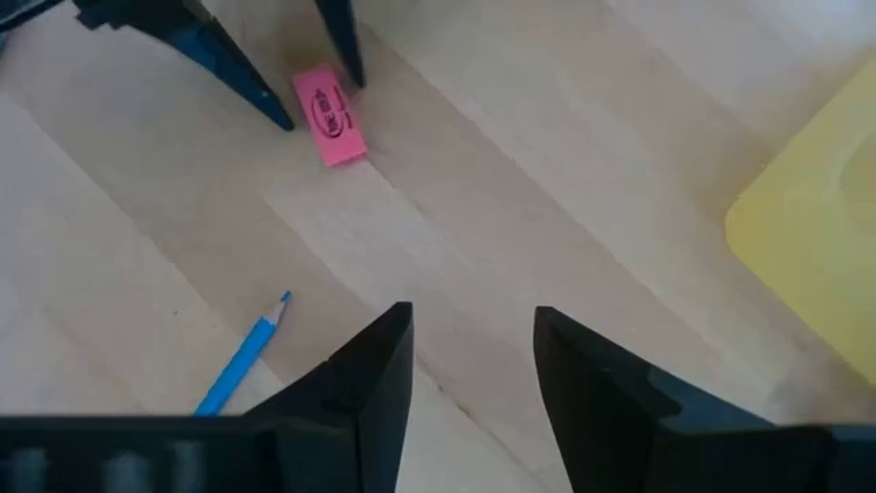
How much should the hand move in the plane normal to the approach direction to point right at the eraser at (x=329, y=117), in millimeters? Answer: 59 to the left and 39 up
